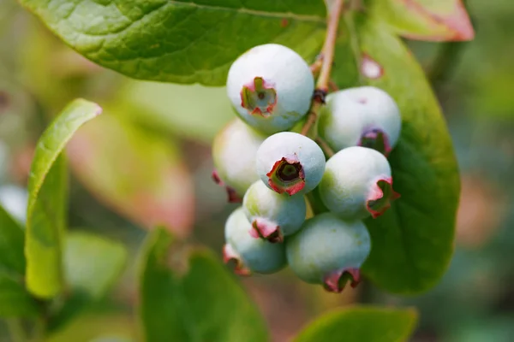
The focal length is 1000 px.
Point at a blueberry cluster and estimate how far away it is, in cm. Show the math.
Pixel: (301, 170)
Edge pixels: (286, 47), (317, 283)
Span in the image = √((317 − 286)² + (283 − 47)²) = 238 px
Actual span ≈ 3.3 cm
Depth = focal length × actual span / span in the image = 1000 × 3.3 / 238 = 13.9 cm
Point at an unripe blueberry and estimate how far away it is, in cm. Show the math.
Pixel: (271, 87)
Edge pixels: (252, 48), (290, 127)
Span in the image = √((290 − 252)² + (127 − 48)²) = 88 px
Actual span ≈ 1.2 cm
Depth = focal length × actual span / span in the image = 1000 × 1.2 / 88 = 13.6 cm
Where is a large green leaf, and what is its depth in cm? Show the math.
Pixel: (411, 162)
Edge pixels: (378, 21), (427, 288)
Span in the image = √((427 − 378)² + (288 − 21)²) = 271 px
Actual span ≈ 4.3 cm
Depth = focal length × actual span / span in the image = 1000 × 4.3 / 271 = 15.9 cm
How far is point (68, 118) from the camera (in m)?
0.14
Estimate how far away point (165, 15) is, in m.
0.15
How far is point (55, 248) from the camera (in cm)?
17.0
